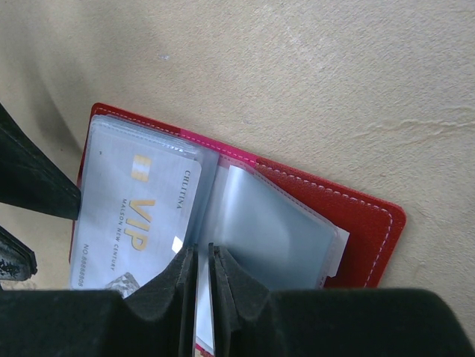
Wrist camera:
Hey, is the hand aimed at the pale printed credit card at pixel (140, 179) to within about 50 millimeters? True or false?
True.
How much more must the gripper move forward for its fingers to be level with the pale printed credit card at pixel (140, 179)? Roughly is fine.
~24 millimeters.
